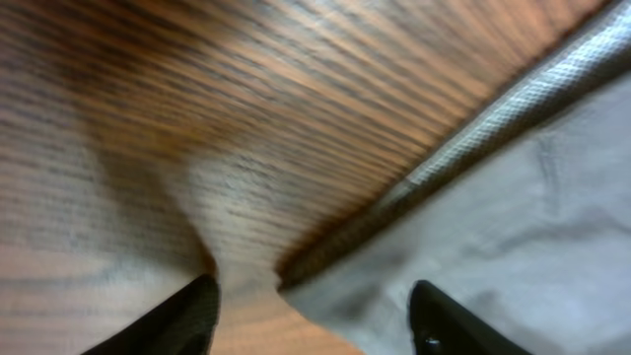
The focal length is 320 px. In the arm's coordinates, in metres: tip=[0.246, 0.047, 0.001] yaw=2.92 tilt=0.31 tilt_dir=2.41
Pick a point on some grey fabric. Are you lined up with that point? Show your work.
Grey fabric: at (516, 240)
Going straight down, the gripper lands at: (305, 263)
Error right in the image ≈ 0.089 m
Error up in the image ≈ -0.013 m, ignoring height (the point only appears above the landing spot because of the viewpoint)
Image right, in the arm's axes = (cos(yaw), sin(yaw)) = (cos(2.92), sin(2.92)) = (-0.976, 0.220)
Image up, in the arm's axes = (-sin(yaw), cos(yaw)) = (-0.220, -0.976)
Move = error right × image right + error up × image up = 0.089 × (-0.976, 0.220) + (-0.013) × (-0.220, -0.976) = (-0.084, 0.032) m
Goal = tip + move = (0.246, 0.047) + (-0.084, 0.032) = (0.162, 0.079) m
Length of the move = √((-0.084)² + 0.032²) = 0.090 m
Lined up (within 0.02 m)? 0.090 ≥ 0.02, so no
